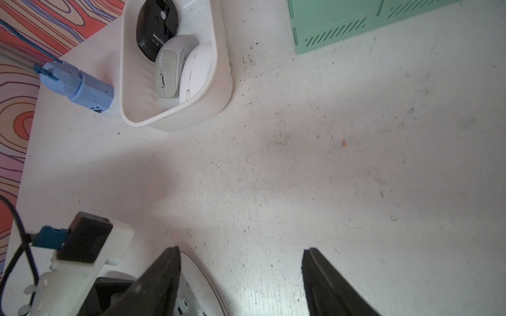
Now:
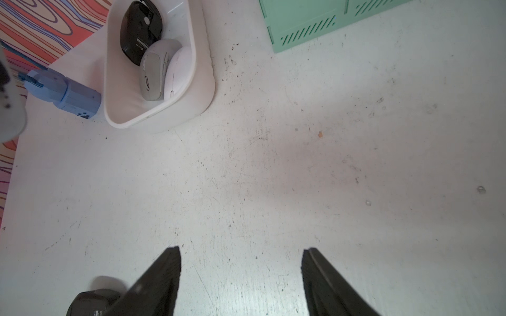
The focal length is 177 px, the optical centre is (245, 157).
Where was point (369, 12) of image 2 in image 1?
[403, 15]
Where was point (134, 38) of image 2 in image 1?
[150, 33]
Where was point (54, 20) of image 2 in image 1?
[68, 11]
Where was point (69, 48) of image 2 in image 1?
[82, 40]
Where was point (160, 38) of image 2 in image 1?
[175, 33]
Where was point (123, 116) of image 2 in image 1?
[138, 115]
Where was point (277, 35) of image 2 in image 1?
[302, 36]
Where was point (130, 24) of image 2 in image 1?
[147, 18]
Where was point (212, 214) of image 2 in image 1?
[227, 218]
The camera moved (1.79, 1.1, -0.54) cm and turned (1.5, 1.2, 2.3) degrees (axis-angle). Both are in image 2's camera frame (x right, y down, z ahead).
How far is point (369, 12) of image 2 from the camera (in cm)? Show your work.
In image 1: (403, 15)
Lens distortion: small, but non-square pixels can throw off triangulation
Depth by eye: about 20.2 cm
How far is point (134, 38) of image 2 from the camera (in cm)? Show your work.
In image 1: (150, 33)
Lens distortion: small, but non-square pixels can throw off triangulation
Depth by eye: about 29.3 cm
